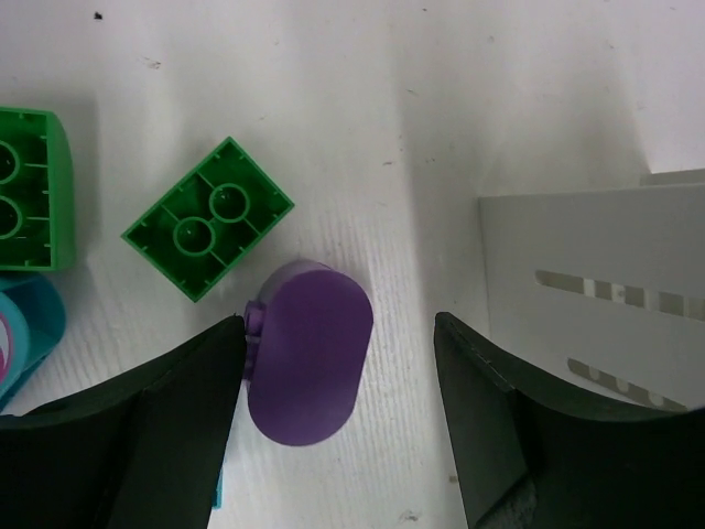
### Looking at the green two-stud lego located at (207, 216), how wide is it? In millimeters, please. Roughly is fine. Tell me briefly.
The green two-stud lego located at (207, 216): about 31 mm.

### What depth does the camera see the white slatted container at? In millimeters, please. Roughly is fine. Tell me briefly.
Looks like 138 mm.

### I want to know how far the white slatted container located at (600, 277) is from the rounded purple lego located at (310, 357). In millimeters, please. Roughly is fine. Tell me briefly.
It comes to 97 mm.

